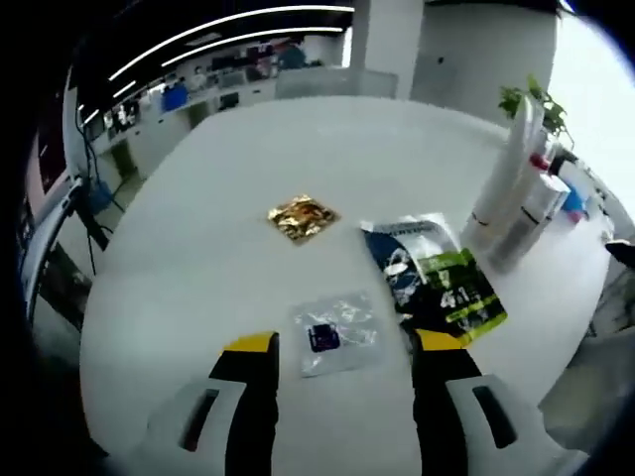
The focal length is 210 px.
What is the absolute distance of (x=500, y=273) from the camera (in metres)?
0.19

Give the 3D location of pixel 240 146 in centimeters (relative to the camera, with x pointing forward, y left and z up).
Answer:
(39.7, 21.8, 21.9)

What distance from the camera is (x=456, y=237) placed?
22.7cm

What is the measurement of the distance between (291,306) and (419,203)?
209 millimetres

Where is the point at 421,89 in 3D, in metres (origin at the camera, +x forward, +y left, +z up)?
(2.346, -1.246, 2.319)

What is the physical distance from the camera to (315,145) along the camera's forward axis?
384 millimetres

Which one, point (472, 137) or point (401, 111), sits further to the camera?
point (401, 111)

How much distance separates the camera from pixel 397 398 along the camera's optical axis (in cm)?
12.1

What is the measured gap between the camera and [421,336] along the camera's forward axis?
96 millimetres

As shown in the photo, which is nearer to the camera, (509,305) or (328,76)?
(509,305)

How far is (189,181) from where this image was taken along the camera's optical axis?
307 millimetres

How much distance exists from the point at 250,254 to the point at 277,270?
0.04 m

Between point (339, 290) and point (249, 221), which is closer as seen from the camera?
point (339, 290)

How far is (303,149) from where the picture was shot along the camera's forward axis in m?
0.37

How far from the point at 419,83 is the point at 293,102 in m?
2.82

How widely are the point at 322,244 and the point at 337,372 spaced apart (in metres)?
0.12

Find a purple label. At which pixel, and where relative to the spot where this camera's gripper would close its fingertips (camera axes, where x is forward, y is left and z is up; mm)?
[332,333], offset (32, 2, -20)

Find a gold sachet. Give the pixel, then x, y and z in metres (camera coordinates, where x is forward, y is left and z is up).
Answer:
(302, 215), at (0.244, 0.042, 0.034)

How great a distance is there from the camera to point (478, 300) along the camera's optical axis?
167mm
